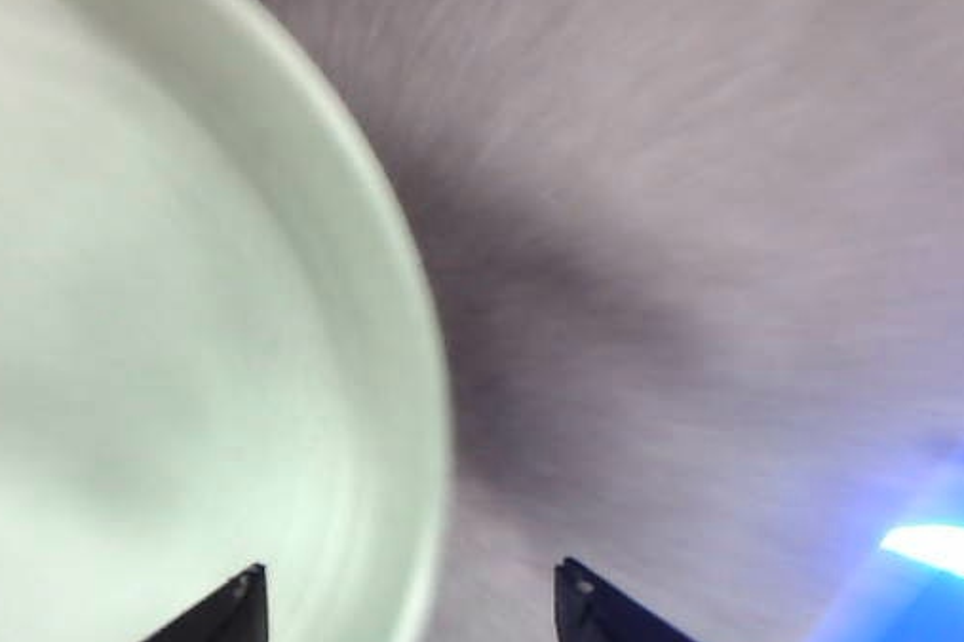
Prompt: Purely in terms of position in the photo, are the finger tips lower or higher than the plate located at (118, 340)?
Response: lower

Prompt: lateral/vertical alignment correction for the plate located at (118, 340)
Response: left: 64 millimeters, up: 22 millimeters

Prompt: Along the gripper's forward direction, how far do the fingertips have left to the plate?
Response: roughly 66 millimeters

